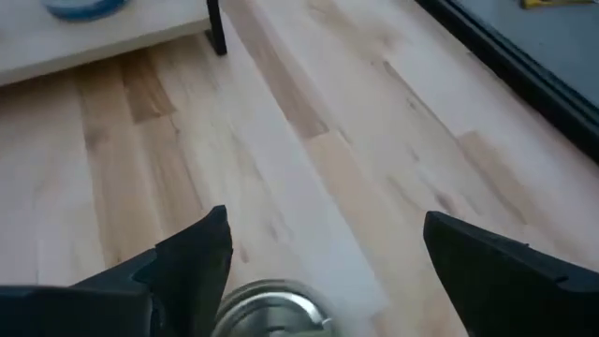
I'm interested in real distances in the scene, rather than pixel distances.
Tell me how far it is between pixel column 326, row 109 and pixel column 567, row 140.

The distance of pixel column 326, row 109 from pixel column 567, row 140 is about 22 centimeters.

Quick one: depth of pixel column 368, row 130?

The camera sees pixel column 368, row 130 at a depth of 28 centimeters.

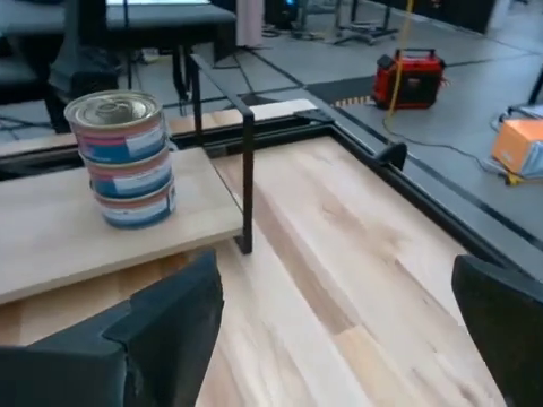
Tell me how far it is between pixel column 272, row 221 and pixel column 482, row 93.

The distance of pixel column 272, row 221 from pixel column 482, row 93 is about 363 centimeters.

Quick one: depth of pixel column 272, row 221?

The camera sees pixel column 272, row 221 at a depth of 50 centimeters.

